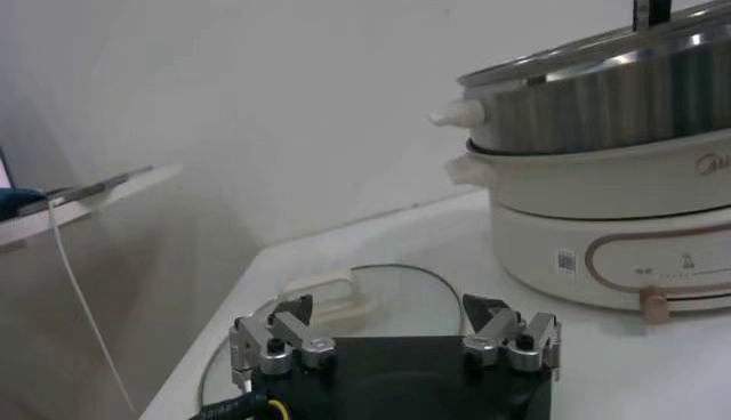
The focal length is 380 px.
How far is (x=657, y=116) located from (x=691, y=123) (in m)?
0.019

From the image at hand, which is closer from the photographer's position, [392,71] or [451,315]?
[451,315]

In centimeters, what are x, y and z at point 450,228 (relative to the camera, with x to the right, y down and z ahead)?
(12.7, 2.4, 58.7)

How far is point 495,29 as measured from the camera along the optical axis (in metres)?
0.638

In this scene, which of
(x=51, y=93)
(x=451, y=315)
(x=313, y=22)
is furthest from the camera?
(x=51, y=93)

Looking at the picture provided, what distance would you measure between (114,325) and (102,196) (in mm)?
567

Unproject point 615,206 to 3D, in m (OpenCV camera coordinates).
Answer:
(0.180, -0.006, 0.272)

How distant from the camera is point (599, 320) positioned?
1.027 feet

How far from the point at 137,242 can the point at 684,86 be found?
885mm

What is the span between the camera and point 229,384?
37.0 cm

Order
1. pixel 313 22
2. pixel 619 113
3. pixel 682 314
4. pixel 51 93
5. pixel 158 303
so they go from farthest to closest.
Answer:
1. pixel 158 303
2. pixel 51 93
3. pixel 313 22
4. pixel 682 314
5. pixel 619 113

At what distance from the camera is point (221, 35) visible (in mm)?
653

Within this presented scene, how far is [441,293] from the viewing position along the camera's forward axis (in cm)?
42.2

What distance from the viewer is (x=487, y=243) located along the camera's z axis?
1.663 ft

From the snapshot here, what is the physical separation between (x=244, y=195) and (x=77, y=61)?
379 mm

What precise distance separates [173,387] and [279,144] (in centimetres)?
44.5

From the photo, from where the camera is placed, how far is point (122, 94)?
689 millimetres

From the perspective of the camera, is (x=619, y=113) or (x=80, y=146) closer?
(x=619, y=113)

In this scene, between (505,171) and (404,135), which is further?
(404,135)

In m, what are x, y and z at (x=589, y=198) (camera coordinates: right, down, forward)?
(0.166, -0.012, 0.281)

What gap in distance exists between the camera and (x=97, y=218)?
76.4 centimetres

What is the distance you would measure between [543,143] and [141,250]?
2.624 ft

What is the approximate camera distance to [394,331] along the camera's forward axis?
1.250ft
